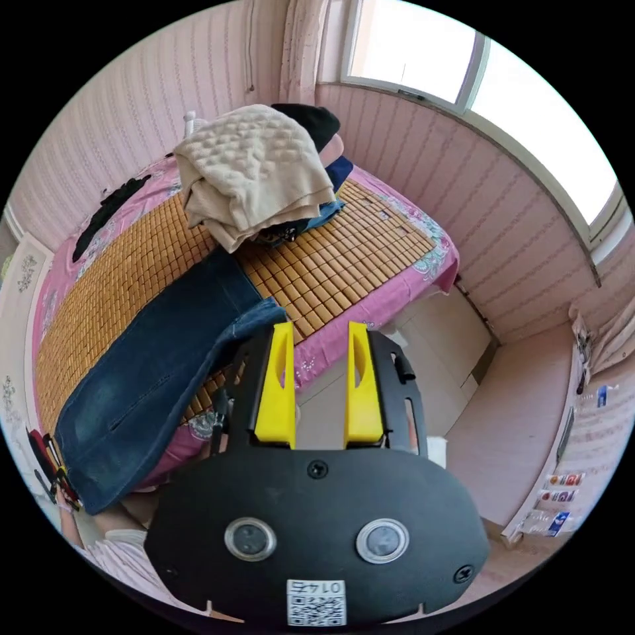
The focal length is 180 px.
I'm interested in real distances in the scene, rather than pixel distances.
Question: Measure how far the point at x=424, y=176 and the point at x=446, y=424 are from each other. Answer in a sentence.
Answer: The point at x=446, y=424 lies at a distance from the point at x=424, y=176 of about 146.0 cm.

Question: Measure how far the point at x=200, y=311 and the point at x=258, y=199 are from each other. Answer in a sentence.
Answer: The point at x=258, y=199 lies at a distance from the point at x=200, y=311 of about 26.7 cm.

Question: Measure how far the point at x=225, y=299 and the point at x=476, y=286 are from each other. Answer in a sentence.
Answer: The point at x=476, y=286 lies at a distance from the point at x=225, y=299 of about 138.0 cm.

Question: Determine whether the point at x=424, y=176 is positioned farther from the camera than the point at x=200, y=311.
Answer: yes

Question: What's the depth of the point at x=446, y=424 in this frame? Answer in a sentence.
Answer: The depth of the point at x=446, y=424 is 78.7 cm.

Question: Determine whether the point at x=225, y=299 is positioned farther from the camera than the point at x=258, y=199.
Answer: yes

Question: the depth at the point at x=476, y=286? Answer in a sentence.
Answer: The distance from the camera to the point at x=476, y=286 comes out to 93.9 cm.

